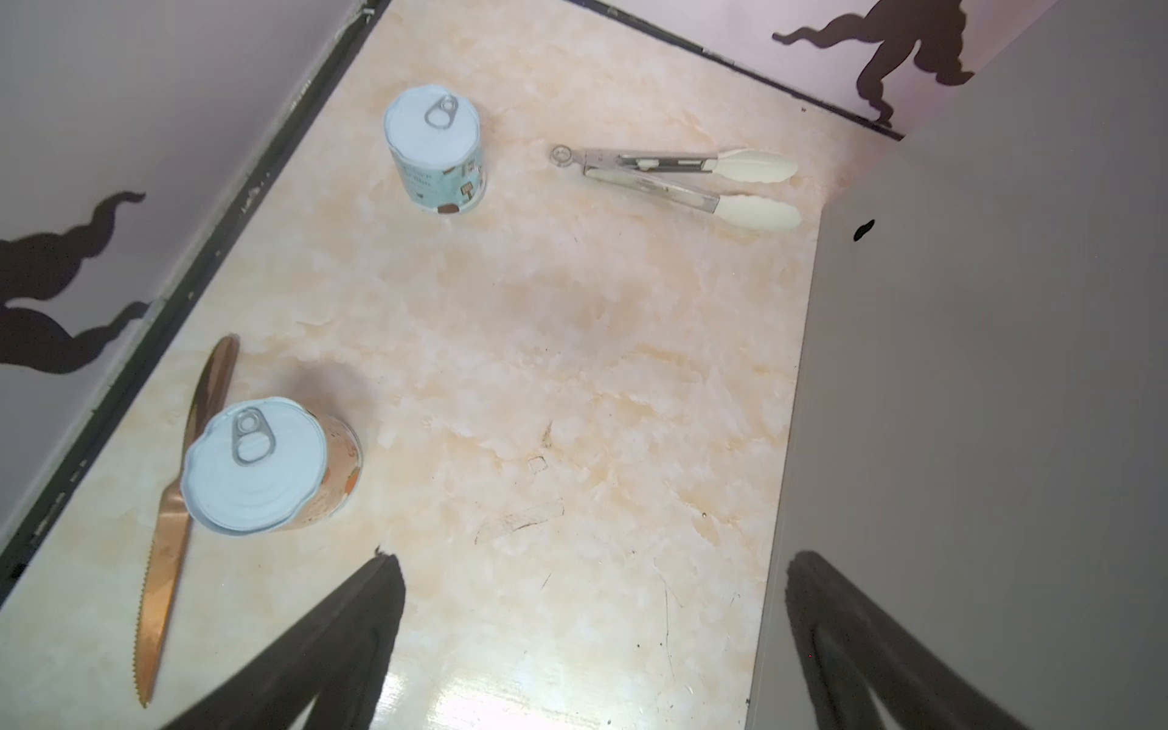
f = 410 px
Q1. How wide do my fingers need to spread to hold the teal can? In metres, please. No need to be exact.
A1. The true width of the teal can is 0.07 m.

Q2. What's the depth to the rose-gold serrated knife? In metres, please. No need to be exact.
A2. From where the picture was taken, the rose-gold serrated knife is about 0.27 m away.

